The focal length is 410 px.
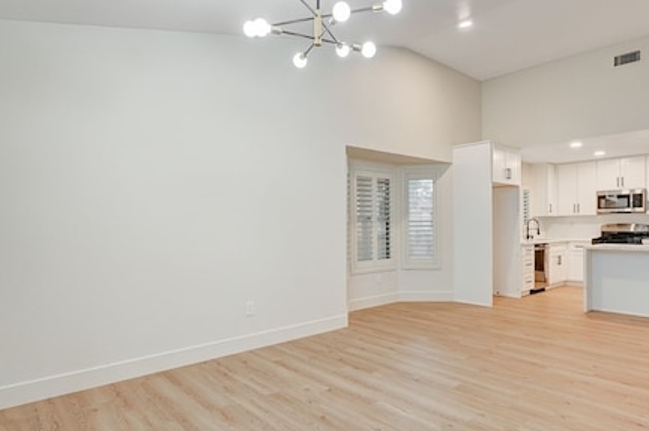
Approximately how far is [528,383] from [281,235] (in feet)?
8.79

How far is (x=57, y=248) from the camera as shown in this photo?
325cm

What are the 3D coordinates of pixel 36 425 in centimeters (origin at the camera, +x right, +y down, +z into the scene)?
(-188, 138, 276)

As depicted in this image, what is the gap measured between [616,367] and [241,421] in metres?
3.14

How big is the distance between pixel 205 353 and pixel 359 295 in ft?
8.66

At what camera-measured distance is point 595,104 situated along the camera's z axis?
5635mm

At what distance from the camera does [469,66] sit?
6.41 meters

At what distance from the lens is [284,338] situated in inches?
174

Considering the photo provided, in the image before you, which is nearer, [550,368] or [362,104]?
[550,368]

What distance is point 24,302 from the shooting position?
10.2ft

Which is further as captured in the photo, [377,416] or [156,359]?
[156,359]

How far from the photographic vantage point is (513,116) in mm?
6620

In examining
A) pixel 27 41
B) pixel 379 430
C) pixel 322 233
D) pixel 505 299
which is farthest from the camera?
pixel 505 299

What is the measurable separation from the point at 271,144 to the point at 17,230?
7.47 ft

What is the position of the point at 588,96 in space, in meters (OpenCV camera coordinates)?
(3.78, -1.70, 5.71)

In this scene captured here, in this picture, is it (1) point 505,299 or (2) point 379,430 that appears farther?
(1) point 505,299

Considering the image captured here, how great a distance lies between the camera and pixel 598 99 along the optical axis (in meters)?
5.61

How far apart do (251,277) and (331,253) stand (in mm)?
1069

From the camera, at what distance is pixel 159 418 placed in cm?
278

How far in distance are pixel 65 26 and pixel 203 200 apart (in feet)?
5.62

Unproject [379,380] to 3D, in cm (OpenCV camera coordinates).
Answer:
(45, 134, 329)

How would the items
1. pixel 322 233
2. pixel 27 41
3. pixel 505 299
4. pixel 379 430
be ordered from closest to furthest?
pixel 379 430 → pixel 27 41 → pixel 322 233 → pixel 505 299

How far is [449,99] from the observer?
644 centimetres
